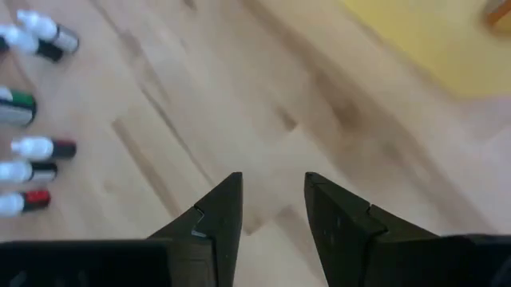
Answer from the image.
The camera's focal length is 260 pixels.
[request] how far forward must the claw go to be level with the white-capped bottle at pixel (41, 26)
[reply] 15 centimetres
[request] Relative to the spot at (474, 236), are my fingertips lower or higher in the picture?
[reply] Higher
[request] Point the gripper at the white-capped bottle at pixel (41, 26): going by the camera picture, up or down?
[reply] Up
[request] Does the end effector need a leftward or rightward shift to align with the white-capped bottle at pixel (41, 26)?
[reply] Left
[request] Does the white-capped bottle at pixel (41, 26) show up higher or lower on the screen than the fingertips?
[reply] Higher
